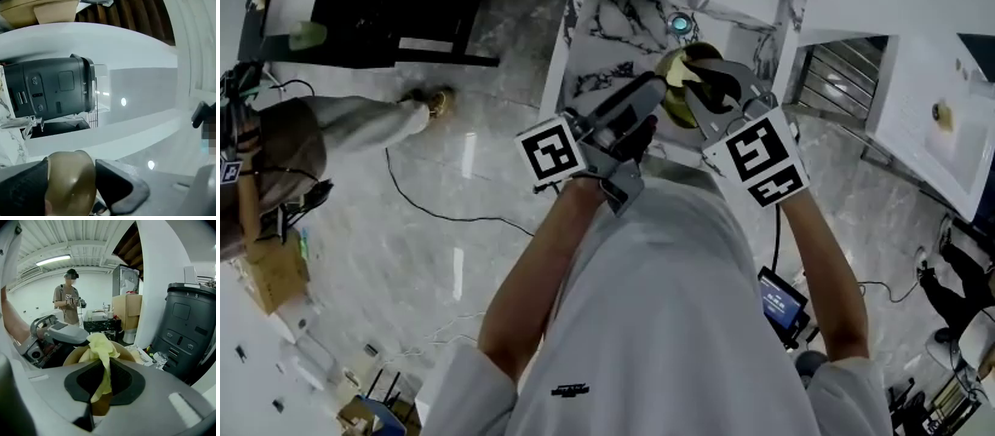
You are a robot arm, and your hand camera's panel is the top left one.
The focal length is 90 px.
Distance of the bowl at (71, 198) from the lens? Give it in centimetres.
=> 7.6 cm.
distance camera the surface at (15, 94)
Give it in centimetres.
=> 47.6 cm.
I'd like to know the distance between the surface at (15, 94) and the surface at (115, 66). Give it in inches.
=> 104.3 in.
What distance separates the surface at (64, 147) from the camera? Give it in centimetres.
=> 52.5 cm.
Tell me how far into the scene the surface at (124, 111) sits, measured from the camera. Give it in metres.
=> 5.041 m.
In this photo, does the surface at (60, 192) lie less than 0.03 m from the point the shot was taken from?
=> No.
